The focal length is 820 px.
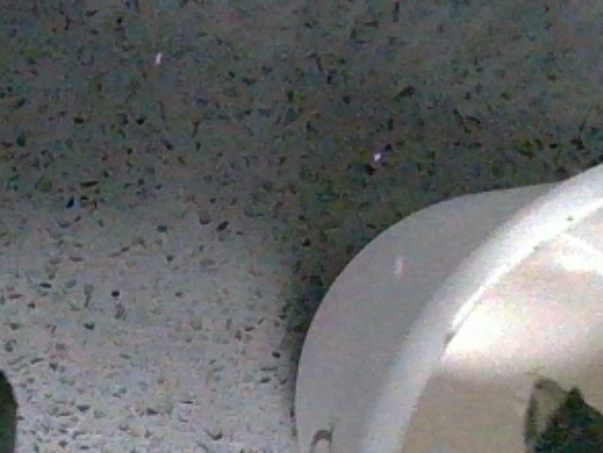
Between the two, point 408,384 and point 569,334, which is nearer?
point 408,384

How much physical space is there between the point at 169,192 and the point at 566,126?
0.09 metres

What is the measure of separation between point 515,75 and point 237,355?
8.3 centimetres

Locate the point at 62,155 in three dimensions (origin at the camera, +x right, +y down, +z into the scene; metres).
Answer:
(-0.050, -0.015, 0.167)

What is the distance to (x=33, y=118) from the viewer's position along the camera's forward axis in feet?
0.54

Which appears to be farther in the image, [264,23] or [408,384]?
[264,23]

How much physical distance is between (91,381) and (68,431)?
0.037 feet

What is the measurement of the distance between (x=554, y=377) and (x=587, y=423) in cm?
8.7

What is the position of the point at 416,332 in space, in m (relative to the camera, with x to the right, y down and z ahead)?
(0.012, 0.011, 0.089)

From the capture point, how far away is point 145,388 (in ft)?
0.55

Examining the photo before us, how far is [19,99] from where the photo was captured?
0.17m

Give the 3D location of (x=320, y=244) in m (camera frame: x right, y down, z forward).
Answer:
(0.003, 0.004, 0.174)

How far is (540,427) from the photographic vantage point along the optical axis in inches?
3.72

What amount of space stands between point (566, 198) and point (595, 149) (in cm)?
9.5

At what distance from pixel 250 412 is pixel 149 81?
0.07 metres

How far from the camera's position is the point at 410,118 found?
0.579 feet

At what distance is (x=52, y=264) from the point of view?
16.6 cm

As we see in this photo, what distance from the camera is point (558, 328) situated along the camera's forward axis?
0.18 metres

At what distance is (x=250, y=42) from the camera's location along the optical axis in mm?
172

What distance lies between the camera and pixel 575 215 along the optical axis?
0.09 m
